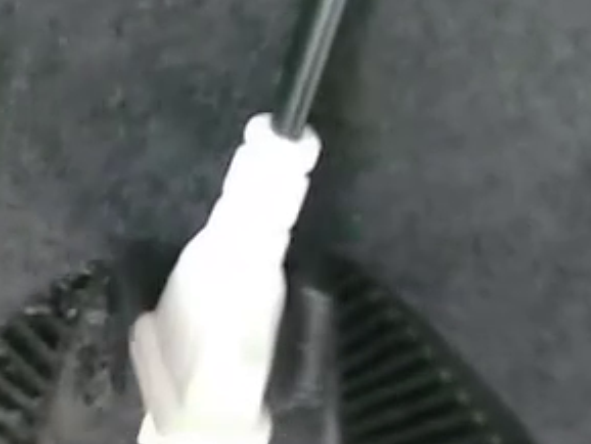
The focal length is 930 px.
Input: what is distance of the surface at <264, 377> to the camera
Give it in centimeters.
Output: approximately 11.6 centimeters
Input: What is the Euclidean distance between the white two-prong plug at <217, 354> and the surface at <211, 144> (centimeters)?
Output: approximately 2.6 centimeters
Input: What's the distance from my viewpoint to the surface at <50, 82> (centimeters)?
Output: approximately 10.6 centimeters
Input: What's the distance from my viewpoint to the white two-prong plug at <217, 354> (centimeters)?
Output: approximately 11.3 centimeters
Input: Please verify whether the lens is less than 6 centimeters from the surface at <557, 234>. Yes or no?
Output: no
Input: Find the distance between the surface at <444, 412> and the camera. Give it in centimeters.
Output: approximately 10.1 centimeters
